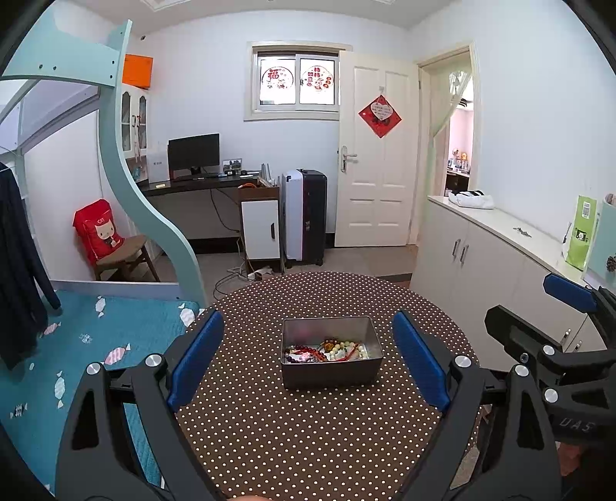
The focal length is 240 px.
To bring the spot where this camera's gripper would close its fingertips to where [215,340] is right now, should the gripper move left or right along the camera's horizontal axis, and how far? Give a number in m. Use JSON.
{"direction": "left", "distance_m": 0.046}

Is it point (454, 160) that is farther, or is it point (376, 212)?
point (454, 160)

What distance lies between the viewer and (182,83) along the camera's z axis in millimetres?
1614

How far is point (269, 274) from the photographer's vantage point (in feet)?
6.149

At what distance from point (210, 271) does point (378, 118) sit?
2.129m

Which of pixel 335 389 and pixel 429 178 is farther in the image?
pixel 429 178

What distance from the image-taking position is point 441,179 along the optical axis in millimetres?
2323

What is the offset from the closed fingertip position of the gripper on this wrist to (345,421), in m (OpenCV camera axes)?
(0.052, 0.206, 0.133)

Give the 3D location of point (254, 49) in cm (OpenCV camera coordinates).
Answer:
(-51.9, -192.2, 164.2)

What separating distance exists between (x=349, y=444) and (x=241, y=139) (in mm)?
2277

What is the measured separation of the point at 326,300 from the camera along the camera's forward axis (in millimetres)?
527

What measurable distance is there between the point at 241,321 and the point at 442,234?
119.6 centimetres

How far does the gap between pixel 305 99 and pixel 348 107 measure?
0.462 m

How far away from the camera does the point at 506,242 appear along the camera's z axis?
2.414 ft

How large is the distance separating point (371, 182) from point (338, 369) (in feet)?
7.106

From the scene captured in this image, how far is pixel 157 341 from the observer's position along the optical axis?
68.0 centimetres

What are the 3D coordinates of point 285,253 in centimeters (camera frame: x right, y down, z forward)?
(-19.6, 4.5, 198.8)

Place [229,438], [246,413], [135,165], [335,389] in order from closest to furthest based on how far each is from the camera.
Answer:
[229,438] < [246,413] < [335,389] < [135,165]

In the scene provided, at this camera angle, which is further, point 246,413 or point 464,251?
point 464,251

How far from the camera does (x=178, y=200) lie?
7.005ft

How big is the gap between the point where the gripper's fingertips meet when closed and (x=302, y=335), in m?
0.279

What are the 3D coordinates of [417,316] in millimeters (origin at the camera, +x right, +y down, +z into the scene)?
(239, 149, 463)

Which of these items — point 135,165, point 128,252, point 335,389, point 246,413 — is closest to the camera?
point 246,413

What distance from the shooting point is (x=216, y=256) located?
7.442 feet

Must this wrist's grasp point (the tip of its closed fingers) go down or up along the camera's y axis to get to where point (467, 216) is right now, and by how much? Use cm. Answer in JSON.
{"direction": "up", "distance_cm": 19.2}

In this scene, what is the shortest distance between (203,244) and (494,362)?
2.606 m

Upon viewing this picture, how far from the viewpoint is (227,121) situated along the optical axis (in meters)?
1.892
